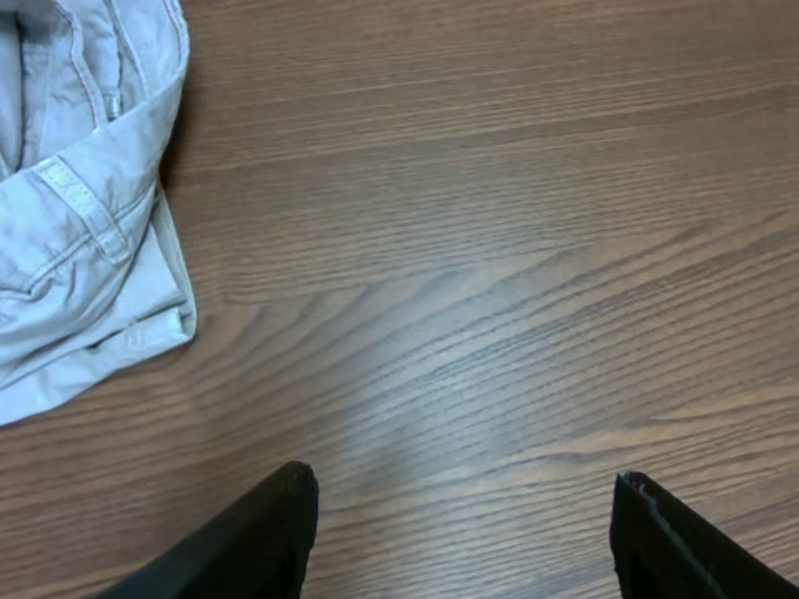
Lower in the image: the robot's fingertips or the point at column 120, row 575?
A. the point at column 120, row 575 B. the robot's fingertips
A

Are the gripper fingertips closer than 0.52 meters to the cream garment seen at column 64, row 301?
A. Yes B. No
A

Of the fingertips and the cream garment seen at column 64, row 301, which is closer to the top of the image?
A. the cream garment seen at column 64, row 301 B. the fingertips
A

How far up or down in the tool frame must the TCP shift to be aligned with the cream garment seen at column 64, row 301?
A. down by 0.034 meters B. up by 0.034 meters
A

